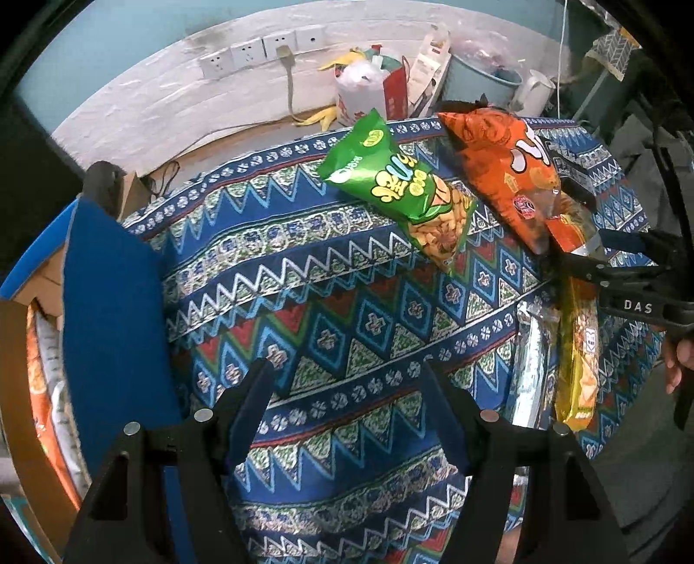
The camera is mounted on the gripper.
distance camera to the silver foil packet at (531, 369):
162 millimetres
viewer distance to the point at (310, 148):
212 millimetres
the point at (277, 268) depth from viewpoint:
185 millimetres
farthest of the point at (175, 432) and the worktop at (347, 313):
The worktop at (347, 313)
